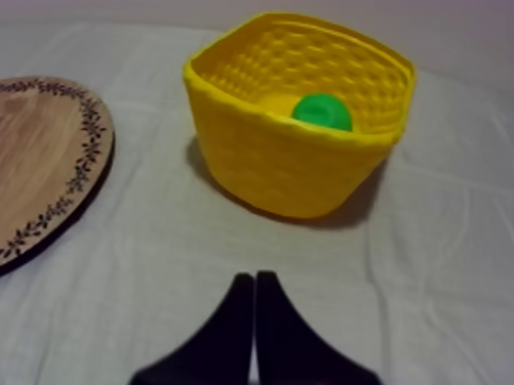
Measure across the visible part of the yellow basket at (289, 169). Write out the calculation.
Real size ≈ 16.9 cm
Edge pixels: (184, 65), (387, 155)
Size in the image = √((387 - 184)² + (155 - 65)²) = 222 px
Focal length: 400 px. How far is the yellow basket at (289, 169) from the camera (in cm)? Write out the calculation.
Distance from the camera = focal length × real size / size in the image = 400 × 16.9 / 222 = 30.5 cm
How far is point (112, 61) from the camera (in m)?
0.491
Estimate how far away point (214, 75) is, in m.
0.357
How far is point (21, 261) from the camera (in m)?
0.269
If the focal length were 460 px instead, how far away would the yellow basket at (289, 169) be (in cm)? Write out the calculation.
Distance from the camera = focal length × real size / size in the image = 460 × 16.9 / 222 = 35.0 cm
